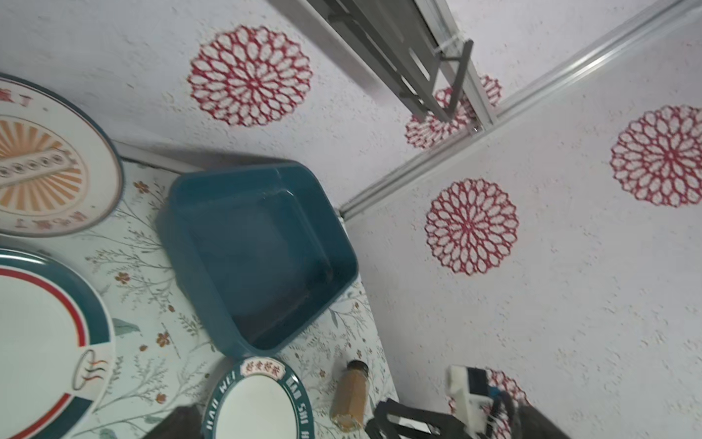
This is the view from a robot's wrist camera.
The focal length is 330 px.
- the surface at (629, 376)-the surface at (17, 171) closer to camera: surface at (17, 171)
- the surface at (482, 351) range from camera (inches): 28.1
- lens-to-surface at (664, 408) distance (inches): 21.3
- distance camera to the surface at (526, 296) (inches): 26.9
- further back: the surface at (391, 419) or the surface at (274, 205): surface at (274, 205)
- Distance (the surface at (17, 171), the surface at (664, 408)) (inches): 37.9
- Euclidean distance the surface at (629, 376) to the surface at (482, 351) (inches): 9.9
